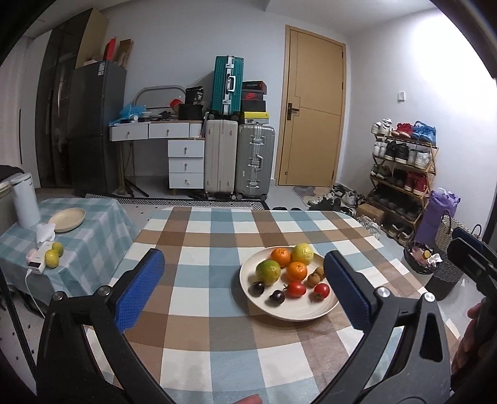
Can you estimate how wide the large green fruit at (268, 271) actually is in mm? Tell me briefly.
Around 44 millimeters across.
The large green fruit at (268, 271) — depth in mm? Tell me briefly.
Approximately 306 millimeters.
